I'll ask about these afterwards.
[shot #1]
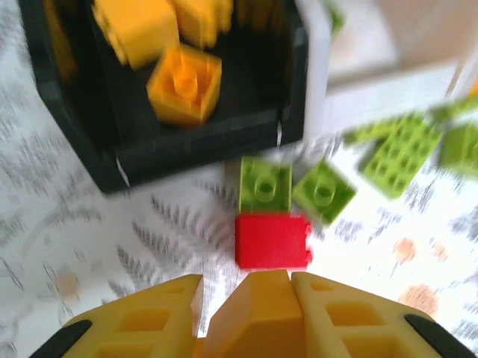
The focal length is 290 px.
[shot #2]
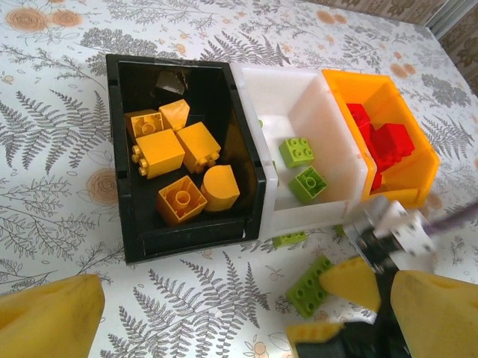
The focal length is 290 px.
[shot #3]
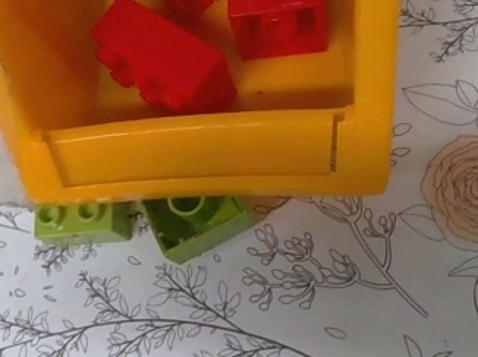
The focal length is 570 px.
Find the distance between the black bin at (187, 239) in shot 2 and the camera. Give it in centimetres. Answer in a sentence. The depth is 25.0 centimeters.
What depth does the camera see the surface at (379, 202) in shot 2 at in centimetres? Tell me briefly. Depth: 20.6 centimeters.
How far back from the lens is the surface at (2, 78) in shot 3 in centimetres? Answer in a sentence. The camera is 16.8 centimeters from the surface at (2, 78) in shot 3.
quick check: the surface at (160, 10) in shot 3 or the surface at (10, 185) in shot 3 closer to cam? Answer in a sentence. The surface at (10, 185) in shot 3 is in front.
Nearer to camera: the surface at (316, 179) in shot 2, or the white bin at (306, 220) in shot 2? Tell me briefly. Looks like the white bin at (306, 220) in shot 2.
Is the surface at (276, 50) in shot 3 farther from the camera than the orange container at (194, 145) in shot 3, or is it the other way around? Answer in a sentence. The surface at (276, 50) in shot 3 lies farther out.
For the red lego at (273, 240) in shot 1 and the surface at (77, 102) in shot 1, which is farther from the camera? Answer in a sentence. The red lego at (273, 240) in shot 1, it's more distant.
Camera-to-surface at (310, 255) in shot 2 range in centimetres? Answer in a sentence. It's about 32.5 centimeters away.
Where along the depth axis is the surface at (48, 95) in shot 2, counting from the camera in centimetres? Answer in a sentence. That's 30.8 centimeters.
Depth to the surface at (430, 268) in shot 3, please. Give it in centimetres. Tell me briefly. Looks like 19.7 centimeters.
